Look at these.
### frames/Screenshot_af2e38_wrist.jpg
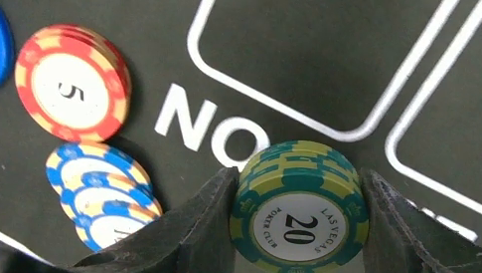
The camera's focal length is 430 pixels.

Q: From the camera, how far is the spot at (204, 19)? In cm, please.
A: 14.6 cm
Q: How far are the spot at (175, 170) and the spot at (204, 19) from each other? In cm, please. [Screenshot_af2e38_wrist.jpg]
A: 6.1 cm
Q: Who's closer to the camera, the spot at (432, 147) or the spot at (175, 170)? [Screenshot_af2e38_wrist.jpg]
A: The spot at (432, 147)
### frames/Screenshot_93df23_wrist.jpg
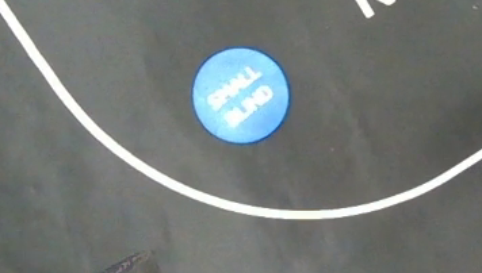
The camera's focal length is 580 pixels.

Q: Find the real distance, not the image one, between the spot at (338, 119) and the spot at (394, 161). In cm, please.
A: 3.8 cm
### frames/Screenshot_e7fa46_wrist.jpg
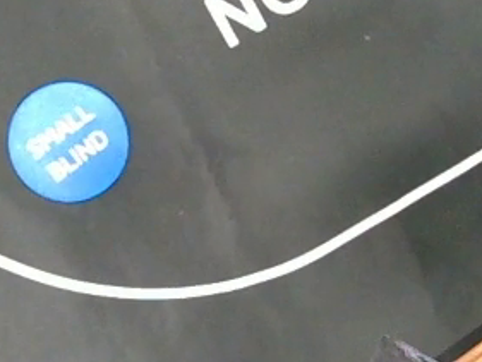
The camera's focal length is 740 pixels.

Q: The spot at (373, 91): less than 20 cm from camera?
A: No
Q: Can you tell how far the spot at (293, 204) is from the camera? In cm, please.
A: 31.7 cm
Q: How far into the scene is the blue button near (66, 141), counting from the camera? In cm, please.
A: 29.7 cm
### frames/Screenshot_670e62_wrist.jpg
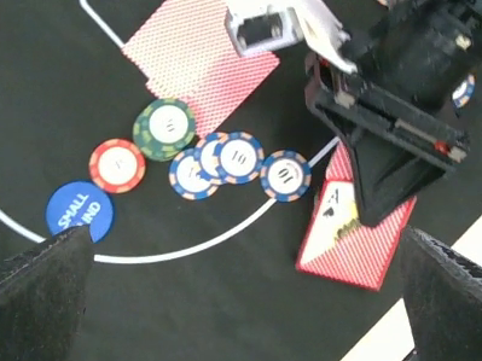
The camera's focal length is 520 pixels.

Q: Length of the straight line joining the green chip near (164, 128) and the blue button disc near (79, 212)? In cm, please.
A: 8.9 cm
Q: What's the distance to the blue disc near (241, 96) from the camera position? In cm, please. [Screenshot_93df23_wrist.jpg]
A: 30.6 cm
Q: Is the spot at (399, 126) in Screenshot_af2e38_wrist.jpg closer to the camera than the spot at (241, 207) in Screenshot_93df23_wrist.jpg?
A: Yes
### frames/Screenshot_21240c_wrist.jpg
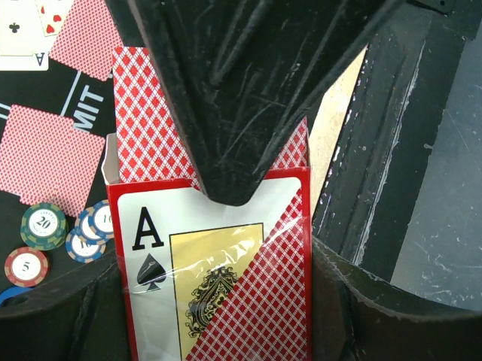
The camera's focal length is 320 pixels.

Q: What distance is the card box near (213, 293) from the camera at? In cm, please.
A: 10.5 cm
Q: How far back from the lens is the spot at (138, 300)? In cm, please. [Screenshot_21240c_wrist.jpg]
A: 7.4 cm
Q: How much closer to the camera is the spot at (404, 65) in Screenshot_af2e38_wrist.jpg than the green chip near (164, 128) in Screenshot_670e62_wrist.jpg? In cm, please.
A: 24.5 cm
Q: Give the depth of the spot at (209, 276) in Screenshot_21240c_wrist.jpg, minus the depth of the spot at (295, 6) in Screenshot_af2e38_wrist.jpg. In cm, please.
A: -3.3 cm
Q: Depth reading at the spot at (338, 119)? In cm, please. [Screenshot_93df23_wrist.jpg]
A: 30.4 cm
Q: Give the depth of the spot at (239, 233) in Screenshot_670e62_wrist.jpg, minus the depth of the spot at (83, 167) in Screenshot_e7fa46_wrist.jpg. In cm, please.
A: 10.8 cm
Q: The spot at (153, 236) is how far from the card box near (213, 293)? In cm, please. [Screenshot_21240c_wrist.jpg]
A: 2.7 cm
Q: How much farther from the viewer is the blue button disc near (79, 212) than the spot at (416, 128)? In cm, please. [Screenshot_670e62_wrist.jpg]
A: 10.9 cm
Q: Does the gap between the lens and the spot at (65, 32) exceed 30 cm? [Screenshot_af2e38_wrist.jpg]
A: No
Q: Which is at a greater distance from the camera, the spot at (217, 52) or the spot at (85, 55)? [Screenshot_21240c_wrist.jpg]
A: The spot at (85, 55)
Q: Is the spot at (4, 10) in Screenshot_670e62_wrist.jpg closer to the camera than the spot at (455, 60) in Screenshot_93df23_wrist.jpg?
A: No
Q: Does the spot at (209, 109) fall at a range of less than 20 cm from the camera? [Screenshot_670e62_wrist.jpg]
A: No
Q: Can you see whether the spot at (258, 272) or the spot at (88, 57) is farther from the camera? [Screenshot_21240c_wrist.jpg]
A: The spot at (88, 57)
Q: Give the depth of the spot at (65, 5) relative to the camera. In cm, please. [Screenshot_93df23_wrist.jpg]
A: 31.6 cm
